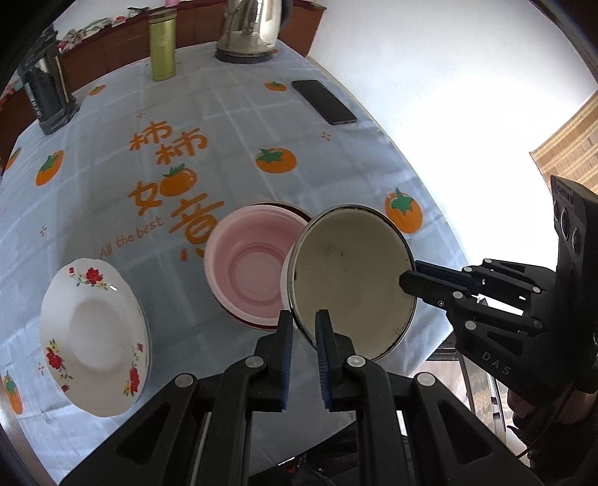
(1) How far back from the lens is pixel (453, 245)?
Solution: 0.377 m.
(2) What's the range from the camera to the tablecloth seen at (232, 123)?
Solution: 0.331 m.
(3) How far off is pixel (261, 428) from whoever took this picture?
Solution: 0.210 m.
